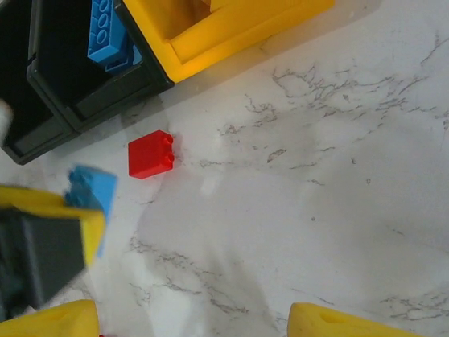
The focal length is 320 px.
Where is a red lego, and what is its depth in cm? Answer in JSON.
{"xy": [150, 154], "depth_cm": 26.5}
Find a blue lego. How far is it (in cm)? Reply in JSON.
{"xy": [91, 193], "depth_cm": 22.2}
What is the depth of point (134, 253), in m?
0.278
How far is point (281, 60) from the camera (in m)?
0.225
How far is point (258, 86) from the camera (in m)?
0.232
